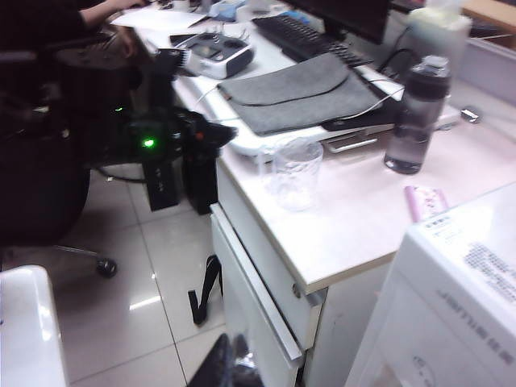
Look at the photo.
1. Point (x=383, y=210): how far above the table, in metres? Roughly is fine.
0.00 meters
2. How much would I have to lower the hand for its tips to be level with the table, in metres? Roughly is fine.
0.32 meters
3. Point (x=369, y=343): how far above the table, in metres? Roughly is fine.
0.06 meters
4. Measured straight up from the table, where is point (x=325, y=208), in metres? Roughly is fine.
0.00 meters
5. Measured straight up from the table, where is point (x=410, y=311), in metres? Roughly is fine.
0.14 meters
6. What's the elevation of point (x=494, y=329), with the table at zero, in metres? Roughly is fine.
0.20 meters
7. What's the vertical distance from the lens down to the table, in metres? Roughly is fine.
0.41 meters
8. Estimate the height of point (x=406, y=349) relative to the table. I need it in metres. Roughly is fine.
0.10 meters
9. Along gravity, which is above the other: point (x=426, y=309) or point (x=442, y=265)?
point (x=442, y=265)
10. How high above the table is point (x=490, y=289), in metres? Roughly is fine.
0.21 meters
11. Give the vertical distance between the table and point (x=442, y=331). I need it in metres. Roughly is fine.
0.16 meters
